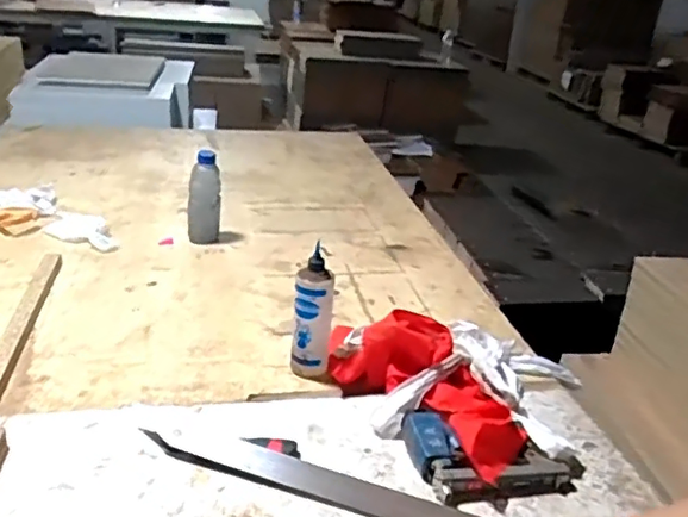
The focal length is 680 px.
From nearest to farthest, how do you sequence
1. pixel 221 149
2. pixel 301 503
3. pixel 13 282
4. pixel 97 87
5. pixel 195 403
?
pixel 301 503 < pixel 195 403 < pixel 13 282 < pixel 221 149 < pixel 97 87

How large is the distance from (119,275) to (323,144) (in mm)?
1191

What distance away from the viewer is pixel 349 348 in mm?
1106

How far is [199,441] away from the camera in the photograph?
90.9cm

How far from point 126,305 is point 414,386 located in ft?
1.904

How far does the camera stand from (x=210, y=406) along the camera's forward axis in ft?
3.273

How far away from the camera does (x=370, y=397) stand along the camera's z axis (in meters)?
1.038

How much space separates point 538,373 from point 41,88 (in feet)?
7.154

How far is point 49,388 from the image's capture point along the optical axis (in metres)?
0.999

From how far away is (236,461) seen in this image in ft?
2.877

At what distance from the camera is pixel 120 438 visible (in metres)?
0.914

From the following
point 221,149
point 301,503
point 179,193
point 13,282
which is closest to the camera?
point 301,503

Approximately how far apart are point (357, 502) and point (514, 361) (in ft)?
1.408

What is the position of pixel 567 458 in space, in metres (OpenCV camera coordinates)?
(0.299, 0.267, 0.906)

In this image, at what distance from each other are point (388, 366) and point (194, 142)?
1.378 m

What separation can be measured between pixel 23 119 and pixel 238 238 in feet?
4.599

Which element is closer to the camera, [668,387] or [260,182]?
[668,387]

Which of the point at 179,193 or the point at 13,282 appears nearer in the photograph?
the point at 13,282

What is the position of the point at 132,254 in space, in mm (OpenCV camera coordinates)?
(-449, -9, 1436)

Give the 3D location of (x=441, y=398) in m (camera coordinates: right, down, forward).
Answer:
(0.142, 0.205, 0.993)

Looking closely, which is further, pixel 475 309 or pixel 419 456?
pixel 475 309

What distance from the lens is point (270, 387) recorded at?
41.64 inches

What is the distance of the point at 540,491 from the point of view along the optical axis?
0.875 metres
